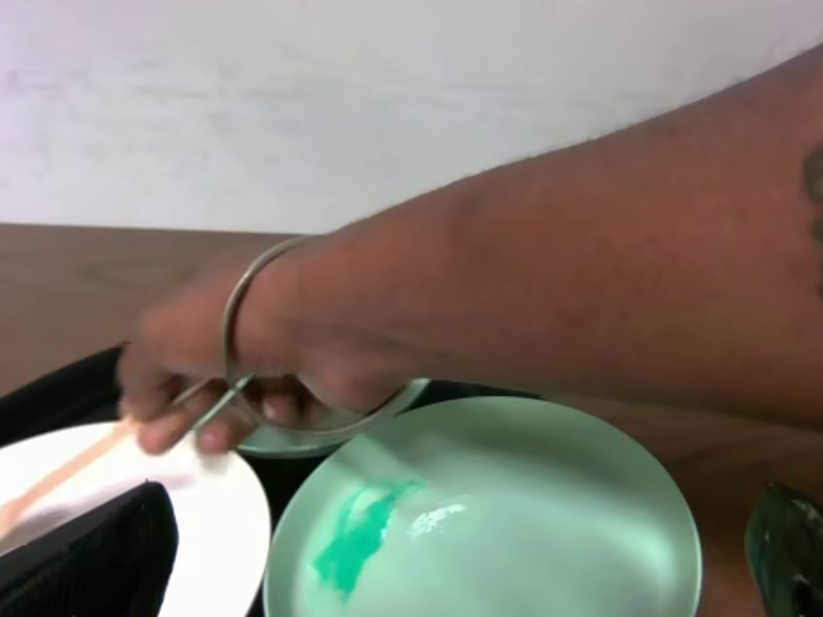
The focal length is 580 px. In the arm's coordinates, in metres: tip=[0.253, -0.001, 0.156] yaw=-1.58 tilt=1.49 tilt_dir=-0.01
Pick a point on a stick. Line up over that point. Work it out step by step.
Stick: pixel (54, 483)
Spot straight below the gripper: below the image
Gap right in the image ≈ -0.202 m
Gap up in the image ≈ 0.149 m
Image right, in the arm's axes = (cos(yaw), sin(yaw)) = (cos(-1.58), sin(-1.58)) = (-0.009, -1.000)
Image up, in the arm's axes = (-sin(yaw), cos(yaw)) = (1.000, -0.009)
Move = gap right * image right + gap up * image up = -0.202 * (-0.009, -1.000) + 0.149 * (1.000, -0.009) = (0.151, 0.201) m
Goal = tip + move = (0.253, -0.001) + (0.151, 0.201) = (0.404, 0.200) m
Distance to move = sqrt(0.151^2 + 0.201^2) = 0.251 m
Lined up to begin with (within 0.02 m)? 0.251 >= 0.02, so no
